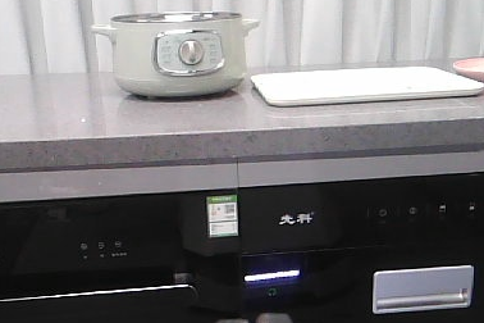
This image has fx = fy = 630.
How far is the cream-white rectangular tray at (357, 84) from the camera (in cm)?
115.5
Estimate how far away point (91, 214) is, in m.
0.92
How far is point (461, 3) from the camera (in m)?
1.52
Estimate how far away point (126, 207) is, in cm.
92.4
